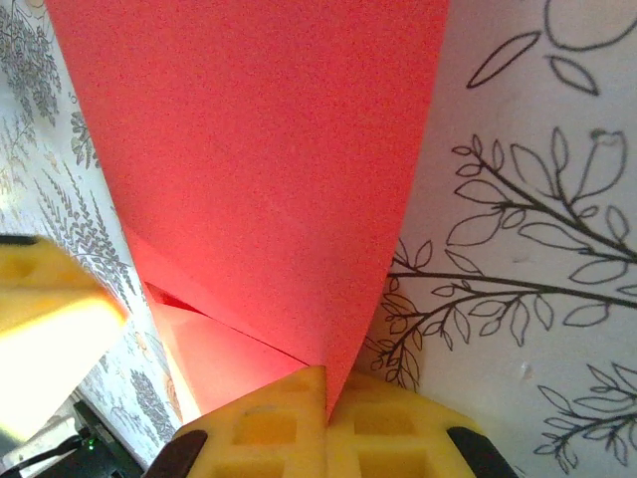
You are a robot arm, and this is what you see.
In this image, the red paper seen at (255,126) sits on the gripper's left.
For the fingers to point right at the red paper seen at (255,126), the wrist-cam view says move up.
The remaining forward travel before the fingers are even with the red paper seen at (255,126) is 1.2 centimetres.
